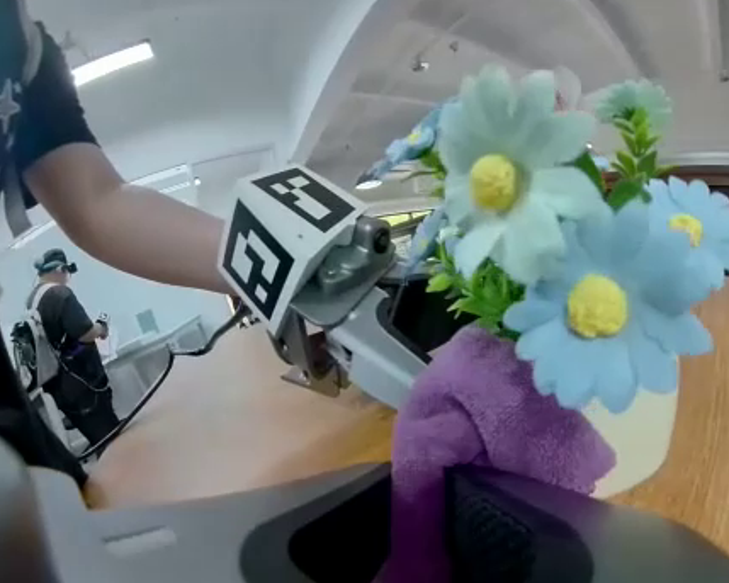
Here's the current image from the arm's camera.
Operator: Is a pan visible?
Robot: no
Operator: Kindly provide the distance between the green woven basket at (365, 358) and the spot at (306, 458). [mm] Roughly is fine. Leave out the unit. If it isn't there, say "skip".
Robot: skip
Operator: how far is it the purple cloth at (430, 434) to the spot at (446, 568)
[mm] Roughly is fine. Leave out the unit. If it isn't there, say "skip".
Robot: 61
